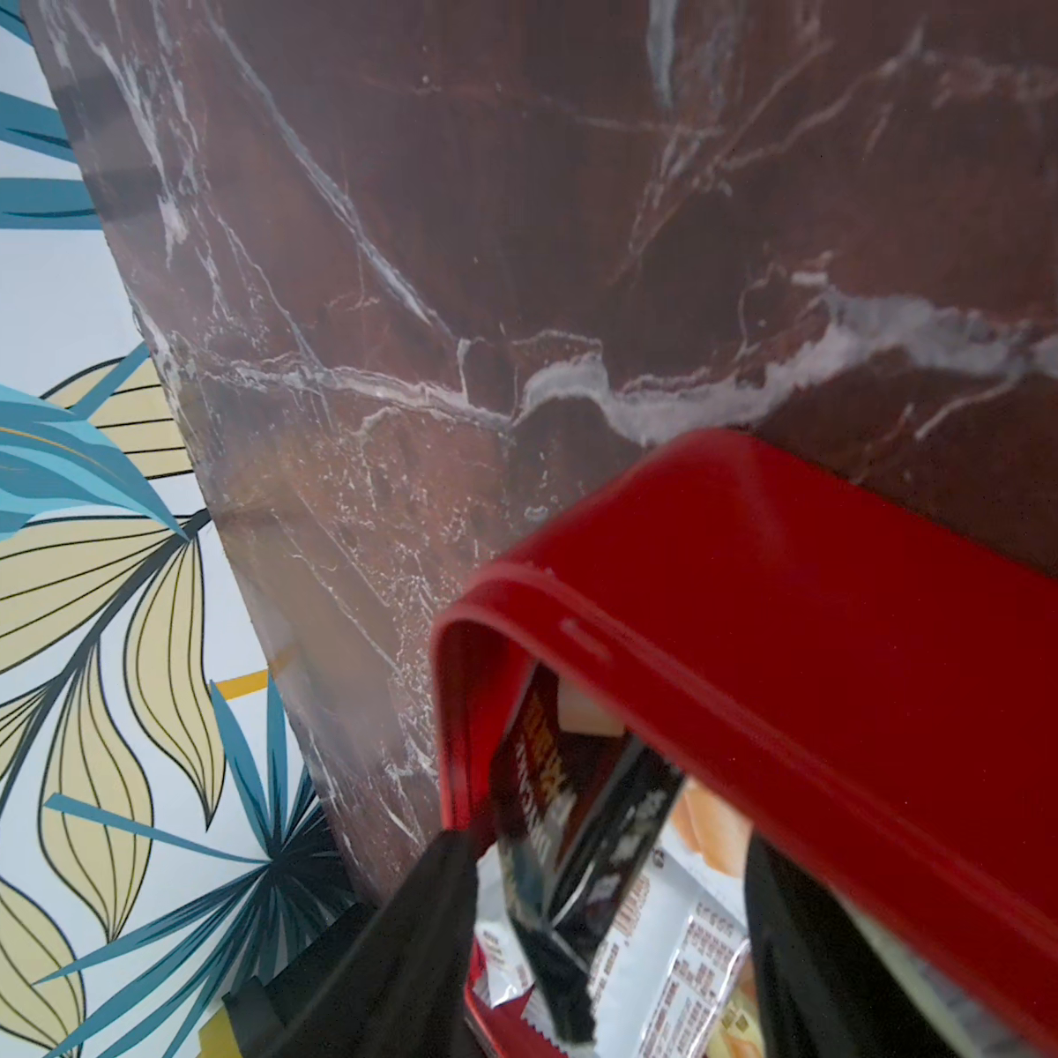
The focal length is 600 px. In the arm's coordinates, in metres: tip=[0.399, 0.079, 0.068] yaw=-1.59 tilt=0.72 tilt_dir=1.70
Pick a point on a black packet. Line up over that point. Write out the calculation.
Black packet: pixel (580, 825)
Going straight down, the gripper lands at: (610, 859)
Gap right in the image ≈ -0.006 m
Gap up in the image ≈ 0.004 m
Image right, in the arm's axes = (cos(yaw), sin(yaw)) = (cos(-1.59), sin(-1.59)) = (-0.019, -1.000)
Image up, in the arm's axes = (-sin(yaw), cos(yaw)) = (1.000, -0.019)
Move = gap right × image right + gap up × image up = -0.006 × (-0.019, -1.000) + 0.004 × (1.000, -0.019) = (0.004, 0.006) m
Goal = tip + move = (0.399, 0.079) + (0.004, 0.006) = (0.403, 0.085) m
Distance to move = √(0.004² + 0.006²) = 0.007 m
Lined up to begin with (within 0.02 m)? 0.007 < 0.02, so yes
